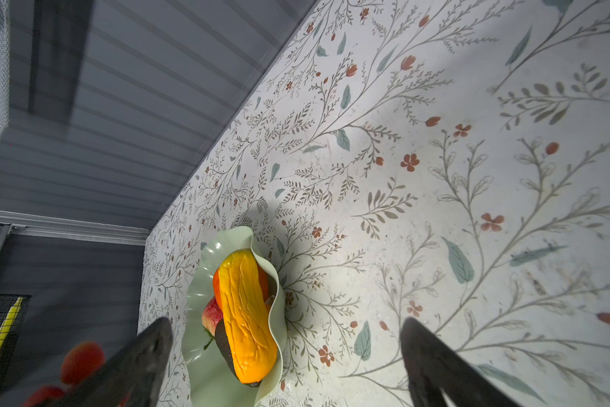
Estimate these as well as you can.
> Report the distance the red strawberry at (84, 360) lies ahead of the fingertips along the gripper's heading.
~9.3 centimeters.
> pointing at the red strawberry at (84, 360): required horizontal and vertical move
22.4 centimeters to the left; 17.8 centimeters down.
